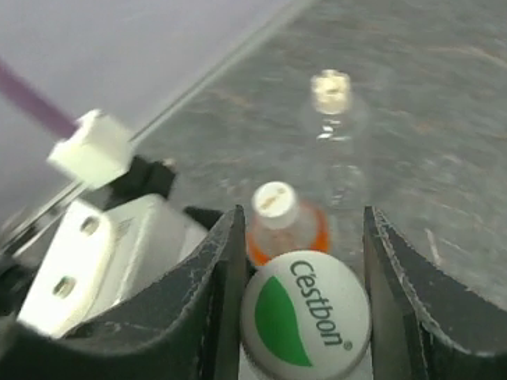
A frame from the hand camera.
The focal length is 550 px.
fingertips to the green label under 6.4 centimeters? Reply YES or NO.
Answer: YES
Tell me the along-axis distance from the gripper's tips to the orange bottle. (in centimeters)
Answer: 12.8 centimeters
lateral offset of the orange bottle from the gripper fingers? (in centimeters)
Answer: Left: 1.7 centimeters
